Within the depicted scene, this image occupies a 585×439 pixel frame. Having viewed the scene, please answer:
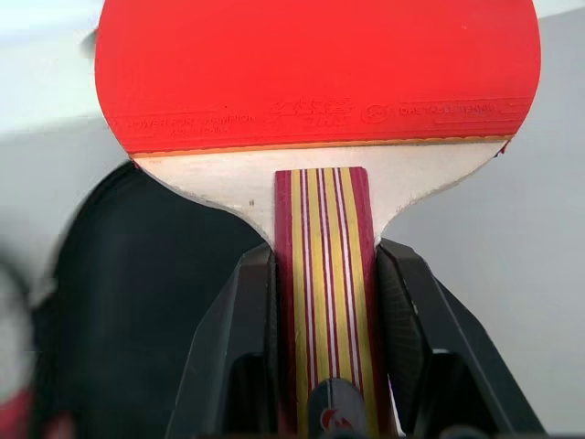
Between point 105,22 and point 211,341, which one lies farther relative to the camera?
point 105,22

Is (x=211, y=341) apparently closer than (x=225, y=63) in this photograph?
Yes

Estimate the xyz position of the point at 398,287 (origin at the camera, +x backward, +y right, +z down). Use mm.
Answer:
(-69, 22, 13)

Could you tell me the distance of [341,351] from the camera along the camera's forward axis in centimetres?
7.4

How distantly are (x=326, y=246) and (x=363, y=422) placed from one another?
0.04 m

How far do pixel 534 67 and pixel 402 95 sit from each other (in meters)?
0.04

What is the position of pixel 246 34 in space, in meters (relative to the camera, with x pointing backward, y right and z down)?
(-0.107, -0.012, -0.055)

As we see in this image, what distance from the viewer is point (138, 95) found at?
0.354 feet

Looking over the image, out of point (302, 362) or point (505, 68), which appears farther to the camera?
point (505, 68)

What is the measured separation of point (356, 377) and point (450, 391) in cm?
1.8

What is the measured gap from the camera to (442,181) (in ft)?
0.33

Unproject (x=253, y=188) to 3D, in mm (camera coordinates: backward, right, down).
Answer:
(-101, -9, -8)

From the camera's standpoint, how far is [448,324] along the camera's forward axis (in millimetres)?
63

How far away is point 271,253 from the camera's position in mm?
89

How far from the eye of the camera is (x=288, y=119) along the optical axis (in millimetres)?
106

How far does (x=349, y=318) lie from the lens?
0.08 meters

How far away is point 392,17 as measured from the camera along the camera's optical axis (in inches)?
4.20

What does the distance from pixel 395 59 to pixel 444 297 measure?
7.4cm

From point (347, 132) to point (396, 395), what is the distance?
0.227ft

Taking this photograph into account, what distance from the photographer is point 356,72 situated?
0.11 meters
